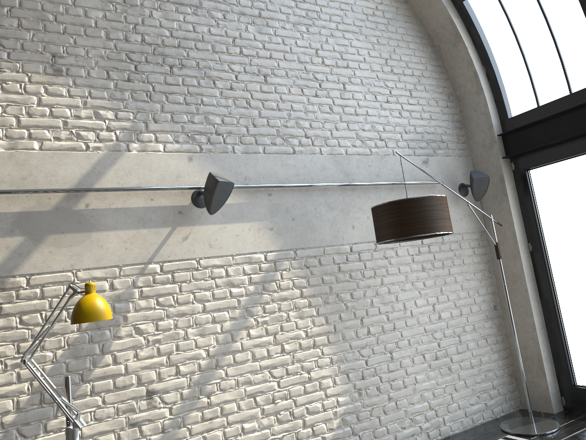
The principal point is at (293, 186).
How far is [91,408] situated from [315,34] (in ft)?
11.4

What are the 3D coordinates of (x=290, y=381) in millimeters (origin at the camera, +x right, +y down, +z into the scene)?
(-15, 1445, 3772)

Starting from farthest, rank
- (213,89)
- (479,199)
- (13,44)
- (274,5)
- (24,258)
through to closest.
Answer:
(479,199)
(274,5)
(213,89)
(13,44)
(24,258)

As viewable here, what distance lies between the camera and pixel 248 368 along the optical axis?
11.9 ft

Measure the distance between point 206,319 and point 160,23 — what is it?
226 cm

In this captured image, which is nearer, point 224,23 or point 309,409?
point 309,409

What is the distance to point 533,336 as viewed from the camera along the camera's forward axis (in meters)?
4.75

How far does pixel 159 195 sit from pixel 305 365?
168 centimetres

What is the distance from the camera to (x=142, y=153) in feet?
11.8

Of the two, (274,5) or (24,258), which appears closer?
(24,258)

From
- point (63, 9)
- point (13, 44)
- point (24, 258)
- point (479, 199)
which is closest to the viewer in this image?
point (24, 258)

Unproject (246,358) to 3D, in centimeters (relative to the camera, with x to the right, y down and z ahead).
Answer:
(-33, 123, 364)

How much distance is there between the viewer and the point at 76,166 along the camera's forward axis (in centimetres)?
337

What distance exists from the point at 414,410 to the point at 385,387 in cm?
36

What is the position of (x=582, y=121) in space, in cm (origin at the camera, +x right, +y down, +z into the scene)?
(251, -57, 440)

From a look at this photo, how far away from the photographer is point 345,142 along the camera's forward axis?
14.9 ft

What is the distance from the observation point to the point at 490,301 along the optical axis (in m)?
4.99

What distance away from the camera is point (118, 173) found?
3490mm

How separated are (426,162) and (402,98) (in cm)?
68

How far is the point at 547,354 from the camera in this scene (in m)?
4.71

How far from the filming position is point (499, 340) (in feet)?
16.1

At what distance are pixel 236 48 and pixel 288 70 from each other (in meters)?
0.50

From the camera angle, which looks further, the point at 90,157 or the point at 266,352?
the point at 266,352
